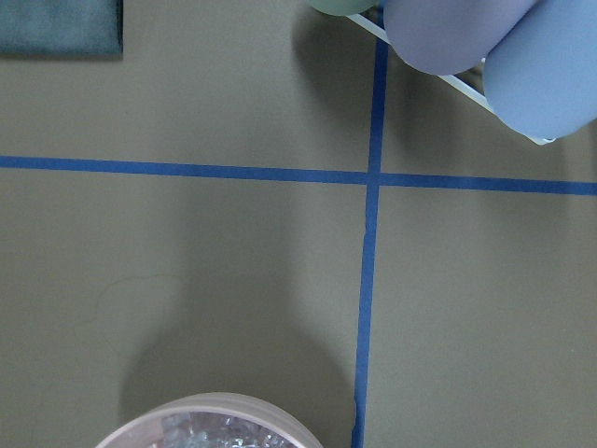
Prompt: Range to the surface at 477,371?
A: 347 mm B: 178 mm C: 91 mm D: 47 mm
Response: A

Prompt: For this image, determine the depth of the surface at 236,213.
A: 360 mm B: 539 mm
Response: A

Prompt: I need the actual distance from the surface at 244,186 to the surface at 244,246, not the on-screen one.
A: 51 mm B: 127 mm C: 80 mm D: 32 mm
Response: A

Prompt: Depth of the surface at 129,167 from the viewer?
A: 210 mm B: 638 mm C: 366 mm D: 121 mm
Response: C

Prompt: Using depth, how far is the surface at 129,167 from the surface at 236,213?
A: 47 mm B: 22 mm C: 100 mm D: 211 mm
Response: C

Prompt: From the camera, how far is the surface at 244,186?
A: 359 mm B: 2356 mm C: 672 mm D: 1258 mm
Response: A

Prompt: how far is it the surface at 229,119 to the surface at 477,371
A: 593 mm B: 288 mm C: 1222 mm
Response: B

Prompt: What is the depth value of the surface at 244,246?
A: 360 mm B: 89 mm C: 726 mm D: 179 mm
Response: A

